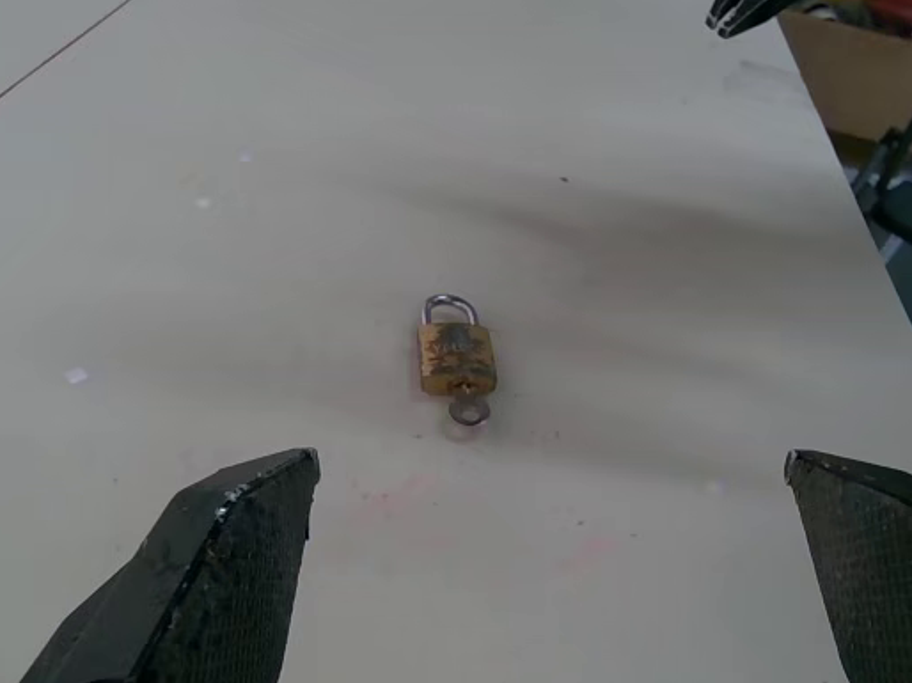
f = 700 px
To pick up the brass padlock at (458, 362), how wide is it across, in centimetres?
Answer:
2.1
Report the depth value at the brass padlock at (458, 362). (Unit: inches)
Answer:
7.9
